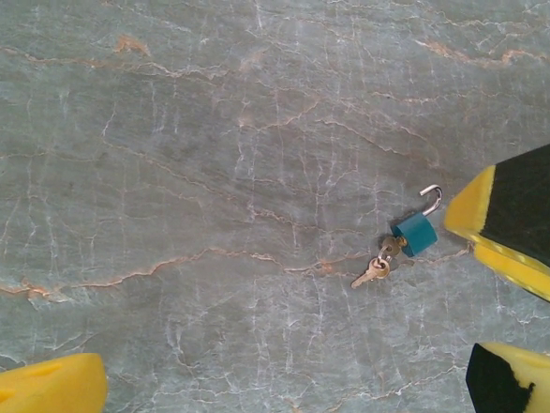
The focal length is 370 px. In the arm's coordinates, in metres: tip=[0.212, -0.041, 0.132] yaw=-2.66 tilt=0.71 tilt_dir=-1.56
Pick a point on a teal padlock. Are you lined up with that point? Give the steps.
Teal padlock: at (414, 232)
Where the gripper would land, going straight down: (206, 322)
Gap right in the image ≈ 0.139 m
Gap up in the image ≈ 0.056 m
Image right, in the arm's axes = (cos(yaw), sin(yaw)) = (cos(-2.66), sin(-2.66)) = (-0.886, -0.463)
Image up, in the arm's axes = (-sin(yaw), cos(yaw)) = (0.463, -0.886)
Move = gap right × image right + gap up × image up = 0.139 × (-0.886, -0.463) + 0.056 × (0.463, -0.886) = (-0.097, -0.114) m
Target = tip + move = (0.212, -0.041) + (-0.097, -0.114) = (0.115, -0.155) m
Distance to move = √((-0.097)² + (-0.114)²) = 0.150 m
Lined up (within 0.02 m)? 0.150 ≥ 0.02, so no
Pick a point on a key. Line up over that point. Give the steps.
Key: at (379, 269)
Where the gripper would land, going straight down: (206, 322)
Gap right in the image ≈ 0.116 m
Gap up in the image ≈ 0.031 m
Image right, in the arm's axes = (cos(yaw), sin(yaw)) = (cos(-2.66), sin(-2.66)) = (-0.886, -0.463)
Image up, in the arm's axes = (-sin(yaw), cos(yaw)) = (0.463, -0.886)
Move = gap right × image right + gap up × image up = 0.116 × (-0.886, -0.463) + 0.031 × (0.463, -0.886) = (-0.088, -0.081) m
Target = tip + move = (0.212, -0.041) + (-0.088, -0.081) = (0.124, -0.122) m
Distance to move = √((-0.088)² + (-0.081)²) = 0.120 m
Lined up to begin with (within 0.02 m)? 0.120 ≥ 0.02, so no
